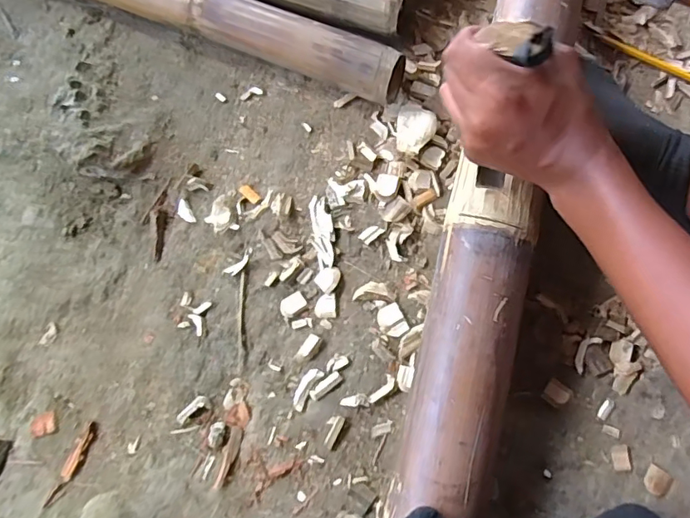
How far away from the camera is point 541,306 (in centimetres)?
47.7

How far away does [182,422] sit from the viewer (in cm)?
52.2

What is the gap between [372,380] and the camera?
1.620 feet

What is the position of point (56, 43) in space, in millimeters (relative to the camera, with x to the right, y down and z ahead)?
(-316, -244, 601)

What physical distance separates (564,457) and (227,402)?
0.31 m

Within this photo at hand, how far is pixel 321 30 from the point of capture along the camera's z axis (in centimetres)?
47.0

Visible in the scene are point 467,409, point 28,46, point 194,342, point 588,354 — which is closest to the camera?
point 467,409

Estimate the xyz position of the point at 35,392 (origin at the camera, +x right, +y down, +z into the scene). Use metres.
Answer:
(-0.287, 0.121, 0.561)

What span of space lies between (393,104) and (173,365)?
1.073 feet

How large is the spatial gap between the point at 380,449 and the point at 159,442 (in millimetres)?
201

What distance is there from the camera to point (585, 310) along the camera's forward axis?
476 mm

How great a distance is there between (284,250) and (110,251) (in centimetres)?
18.0

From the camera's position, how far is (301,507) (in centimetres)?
48.5

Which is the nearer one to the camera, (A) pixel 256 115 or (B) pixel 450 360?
(B) pixel 450 360

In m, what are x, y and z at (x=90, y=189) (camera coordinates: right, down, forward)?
(-0.251, -0.074, 0.557)

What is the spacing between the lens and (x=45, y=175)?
572 millimetres

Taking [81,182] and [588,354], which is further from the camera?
[81,182]

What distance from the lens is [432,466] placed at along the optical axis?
389mm

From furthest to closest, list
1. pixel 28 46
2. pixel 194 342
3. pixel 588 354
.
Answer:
pixel 28 46 → pixel 194 342 → pixel 588 354

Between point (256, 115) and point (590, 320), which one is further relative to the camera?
point (256, 115)

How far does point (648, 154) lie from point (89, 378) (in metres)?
0.55

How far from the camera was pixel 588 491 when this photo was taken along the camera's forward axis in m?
0.45

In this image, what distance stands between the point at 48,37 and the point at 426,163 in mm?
455
